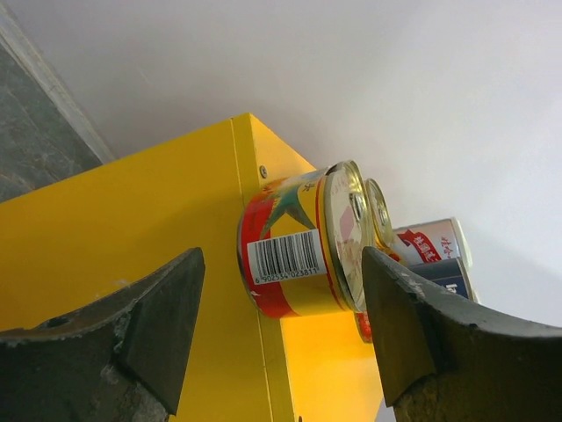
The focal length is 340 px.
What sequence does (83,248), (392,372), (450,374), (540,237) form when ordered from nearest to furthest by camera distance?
1. (450,374)
2. (392,372)
3. (83,248)
4. (540,237)

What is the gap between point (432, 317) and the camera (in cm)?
7.9

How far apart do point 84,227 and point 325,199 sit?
7.34 inches

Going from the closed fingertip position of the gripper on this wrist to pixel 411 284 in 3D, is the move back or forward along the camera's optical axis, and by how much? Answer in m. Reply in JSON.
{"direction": "back", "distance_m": 0.049}

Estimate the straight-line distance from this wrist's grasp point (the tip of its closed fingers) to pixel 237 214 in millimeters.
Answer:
55

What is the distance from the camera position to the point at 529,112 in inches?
16.28

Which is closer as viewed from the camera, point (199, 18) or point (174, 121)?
point (199, 18)

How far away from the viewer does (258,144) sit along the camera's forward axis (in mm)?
205

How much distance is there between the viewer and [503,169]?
466 mm

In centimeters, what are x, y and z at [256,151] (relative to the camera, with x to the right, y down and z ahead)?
(-1.7, -3.4, 20.0)

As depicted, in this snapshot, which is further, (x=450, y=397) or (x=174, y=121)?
(x=174, y=121)

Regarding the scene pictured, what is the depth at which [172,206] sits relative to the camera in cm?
21.3

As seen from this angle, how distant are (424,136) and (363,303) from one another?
362 millimetres

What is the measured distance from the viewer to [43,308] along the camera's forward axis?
0.800ft

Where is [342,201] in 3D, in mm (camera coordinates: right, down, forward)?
(25, -4, 155)

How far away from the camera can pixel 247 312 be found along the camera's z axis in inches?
7.23

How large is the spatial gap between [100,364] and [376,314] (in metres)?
0.091

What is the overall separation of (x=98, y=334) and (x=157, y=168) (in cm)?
17.0

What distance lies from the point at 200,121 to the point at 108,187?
26.5 cm

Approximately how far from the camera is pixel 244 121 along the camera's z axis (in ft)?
0.672

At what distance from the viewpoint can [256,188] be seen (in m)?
0.194

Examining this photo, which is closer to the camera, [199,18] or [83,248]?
[83,248]

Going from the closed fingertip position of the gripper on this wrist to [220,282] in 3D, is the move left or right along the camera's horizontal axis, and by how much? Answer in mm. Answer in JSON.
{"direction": "left", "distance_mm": 34}

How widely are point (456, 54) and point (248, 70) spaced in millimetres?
245

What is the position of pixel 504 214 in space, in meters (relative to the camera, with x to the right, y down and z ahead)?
(0.330, 0.006, 0.514)

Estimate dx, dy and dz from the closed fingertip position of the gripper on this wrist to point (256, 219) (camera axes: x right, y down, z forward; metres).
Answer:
(-0.011, -0.015, 0.002)

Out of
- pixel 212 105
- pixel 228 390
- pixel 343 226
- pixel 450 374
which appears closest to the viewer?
pixel 450 374
